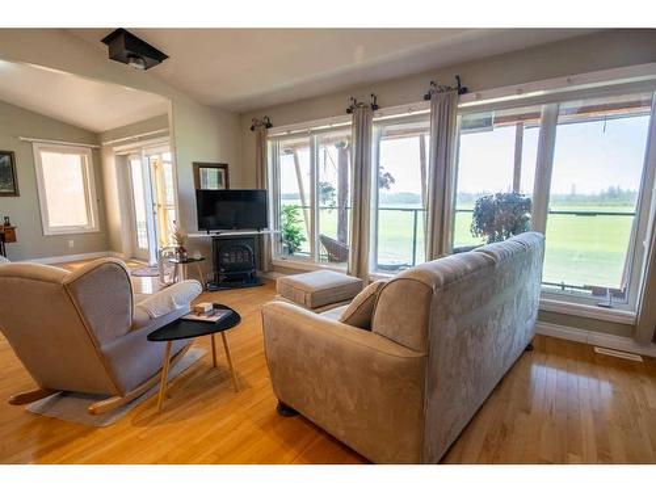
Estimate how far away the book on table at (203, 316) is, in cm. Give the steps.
Endpoints: (180, 318), (232, 311)
Actual size: about 32.1 cm
Apparent size = sqrt((232 - 180)^2 + (318 - 311)^2) = 52 px
Focal length: about 320 px
Distance = focal length * actual size / apparent size = 320 * 32.1 / 52 = 197.5 cm
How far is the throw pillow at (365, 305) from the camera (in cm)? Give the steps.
Endpoints: (380, 280), (362, 329)
Actual size: about 23.2 cm
Apparent size = sqrt((380 - 362)^2 + (329 - 280)^2) = 52 px
Distance = focal length * actual size / apparent size = 320 * 23.2 / 52 = 142.8 cm
